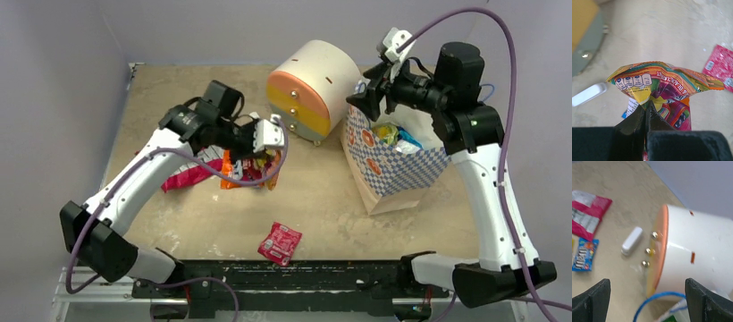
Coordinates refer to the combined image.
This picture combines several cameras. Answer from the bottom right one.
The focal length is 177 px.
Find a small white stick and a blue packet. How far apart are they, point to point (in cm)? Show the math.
Small white stick: pixel (631, 240), depth ≈ 57.7 cm
Blue packet: pixel (584, 254), depth ≈ 54.7 cm
Gap in the image plane ≈ 15.0 cm
Depth gap = 57.7 - 54.7 = 3.0 cm
Straight-line distance = √(gap in the image plane² + depth gap²) = √(15.0² + 3.0²) = 15.3 cm
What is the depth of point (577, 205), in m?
0.595
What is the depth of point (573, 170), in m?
0.721
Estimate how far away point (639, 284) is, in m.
0.561
